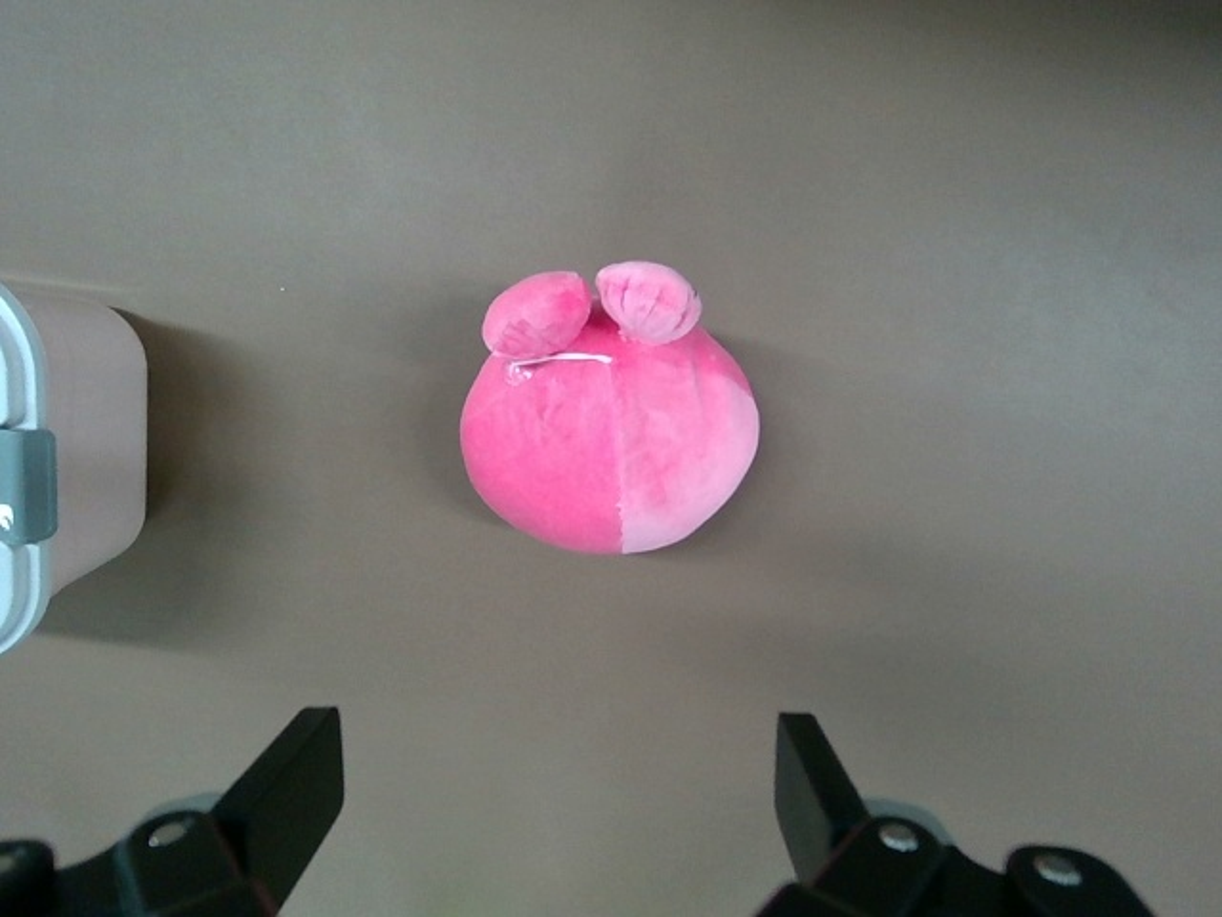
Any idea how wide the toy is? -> Approx. 17.9 cm.
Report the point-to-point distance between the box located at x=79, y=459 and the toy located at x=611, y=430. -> Approx. 33.9 cm.
